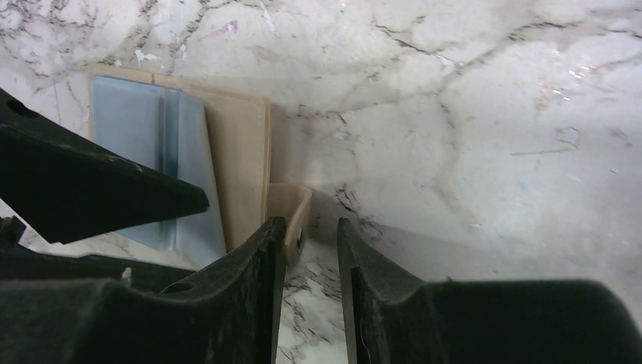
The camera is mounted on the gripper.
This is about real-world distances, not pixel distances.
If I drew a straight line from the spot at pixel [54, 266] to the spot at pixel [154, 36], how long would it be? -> 5.4in
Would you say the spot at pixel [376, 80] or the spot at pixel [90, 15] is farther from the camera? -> the spot at pixel [90, 15]
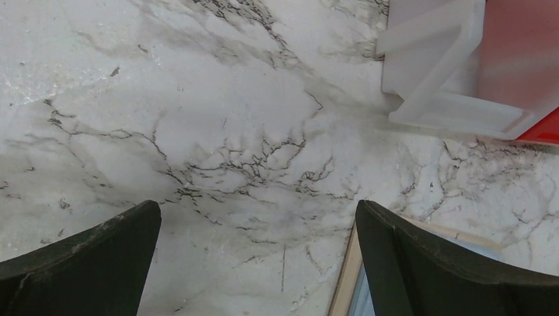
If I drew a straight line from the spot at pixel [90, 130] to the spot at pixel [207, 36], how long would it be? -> 3.3in
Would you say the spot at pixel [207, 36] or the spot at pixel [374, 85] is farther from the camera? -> the spot at pixel [374, 85]
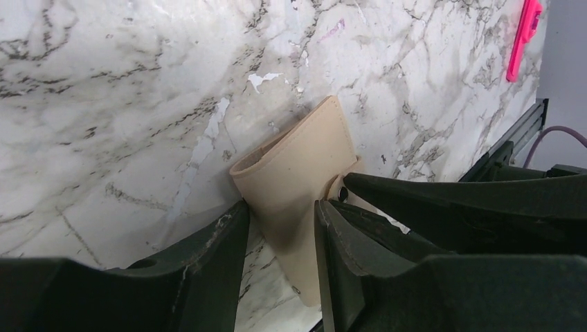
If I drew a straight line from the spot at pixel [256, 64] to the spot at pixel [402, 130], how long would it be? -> 5.9in
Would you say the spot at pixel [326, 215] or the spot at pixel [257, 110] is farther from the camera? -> the spot at pixel [257, 110]
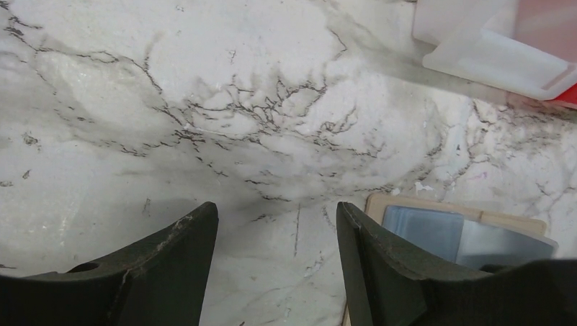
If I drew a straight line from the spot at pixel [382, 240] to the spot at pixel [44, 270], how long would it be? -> 5.7in
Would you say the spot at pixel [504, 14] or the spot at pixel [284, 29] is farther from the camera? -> the spot at pixel [504, 14]
